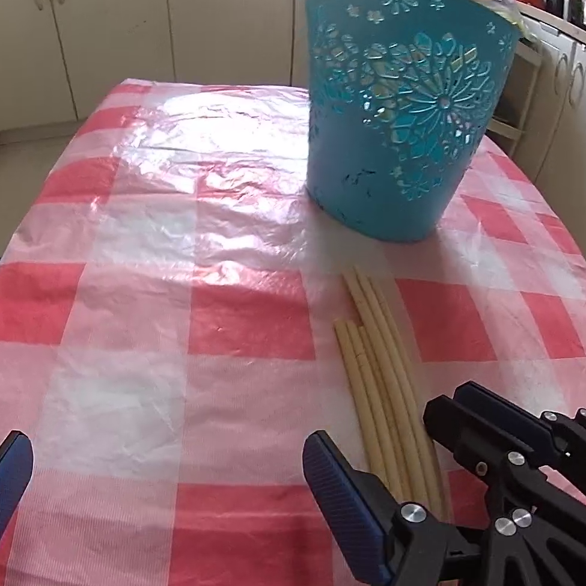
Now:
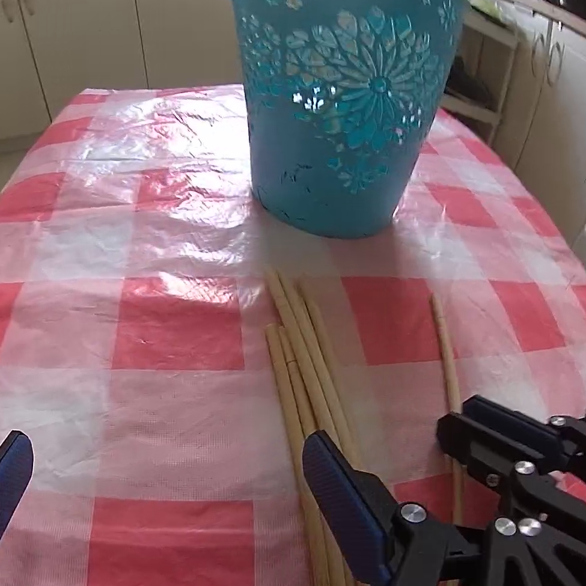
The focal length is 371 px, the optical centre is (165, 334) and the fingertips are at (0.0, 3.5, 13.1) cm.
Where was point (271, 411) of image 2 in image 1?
[343, 401]
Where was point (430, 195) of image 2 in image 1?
[466, 207]
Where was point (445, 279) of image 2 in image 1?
[483, 287]
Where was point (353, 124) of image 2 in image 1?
[418, 136]
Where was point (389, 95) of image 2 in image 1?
[451, 113]
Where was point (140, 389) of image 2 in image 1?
[218, 375]
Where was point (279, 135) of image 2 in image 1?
[345, 140]
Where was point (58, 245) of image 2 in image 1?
[119, 229]
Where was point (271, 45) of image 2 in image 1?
[348, 54]
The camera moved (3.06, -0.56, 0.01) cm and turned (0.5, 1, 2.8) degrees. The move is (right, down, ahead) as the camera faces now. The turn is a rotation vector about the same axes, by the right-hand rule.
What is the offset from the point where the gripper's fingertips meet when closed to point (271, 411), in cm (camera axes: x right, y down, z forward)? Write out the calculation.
Same point in image 1: (343, 401)
Lens distortion: too large to triangulate
Depth ≈ 14.1 cm
Right of the camera ≈ 4.2 cm
Down from the camera ≈ 3.1 cm
From the fingertips = (right, down, depth) - fingertips = (4.2, 3.1, 14.1) - (0.0, 3.5, 13.1) = (4.2, -0.4, 1.0) cm
Between the fingers? maybe
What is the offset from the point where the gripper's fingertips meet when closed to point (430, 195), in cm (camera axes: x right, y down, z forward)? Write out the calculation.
Same point in image 1: (466, 207)
Lens distortion: too large to triangulate
Depth ≈ 21.9 cm
Right of the camera ≈ 20.7 cm
Down from the camera ≈ -10.8 cm
From the fingertips = (right, down, depth) - fingertips = (20.7, -10.8, 21.9) - (0.0, 3.5, 13.1) = (20.7, -14.3, 8.8) cm
Between the fingers? no
